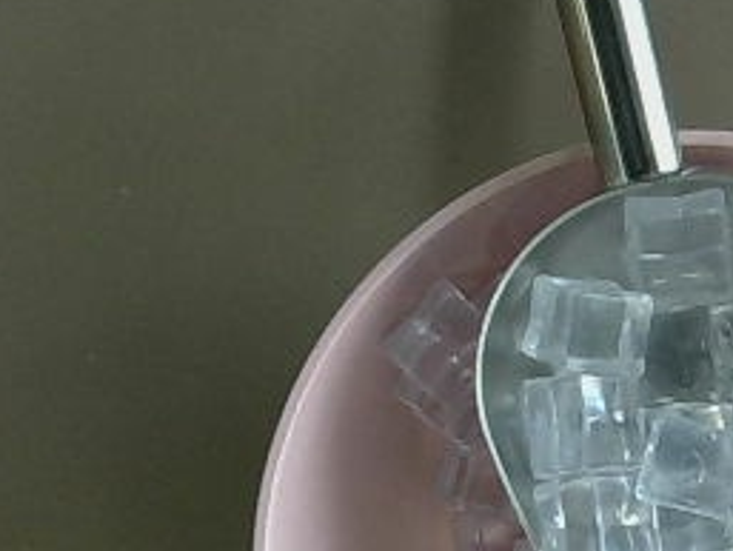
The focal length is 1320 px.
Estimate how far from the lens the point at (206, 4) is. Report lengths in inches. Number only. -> 16.6
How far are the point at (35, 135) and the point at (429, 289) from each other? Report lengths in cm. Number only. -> 15.6
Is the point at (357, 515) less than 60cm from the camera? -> yes
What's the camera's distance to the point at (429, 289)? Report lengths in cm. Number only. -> 32.5
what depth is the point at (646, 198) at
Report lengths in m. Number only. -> 0.281
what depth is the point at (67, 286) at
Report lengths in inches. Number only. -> 16.3
